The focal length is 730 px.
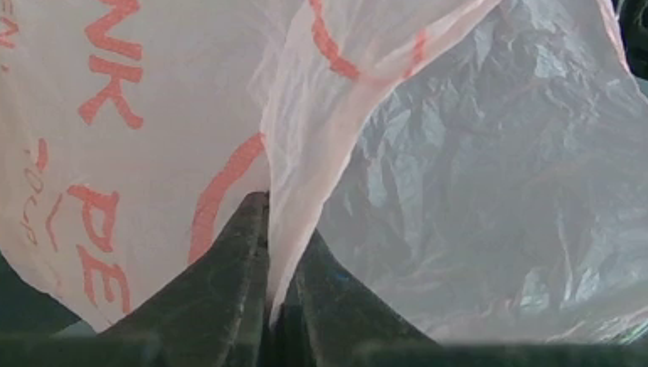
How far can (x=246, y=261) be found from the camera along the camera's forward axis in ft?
0.342

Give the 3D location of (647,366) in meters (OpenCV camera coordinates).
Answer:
(0.015, 0.008, 0.034)

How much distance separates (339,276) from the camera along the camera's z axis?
0.327 feet

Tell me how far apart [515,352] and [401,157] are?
316 millimetres

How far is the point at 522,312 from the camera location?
310 mm

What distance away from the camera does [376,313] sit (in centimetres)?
8.9

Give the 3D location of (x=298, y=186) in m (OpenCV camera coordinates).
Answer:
(-0.004, 0.000, 0.110)

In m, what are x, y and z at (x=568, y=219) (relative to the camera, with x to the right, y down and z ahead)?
(0.103, 0.015, 0.317)

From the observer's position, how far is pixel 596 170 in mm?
317

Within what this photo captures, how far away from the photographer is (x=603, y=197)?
0.314 m

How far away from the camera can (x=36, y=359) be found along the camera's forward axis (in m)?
0.033

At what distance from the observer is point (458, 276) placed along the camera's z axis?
32.5 cm

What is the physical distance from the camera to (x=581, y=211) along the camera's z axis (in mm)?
316
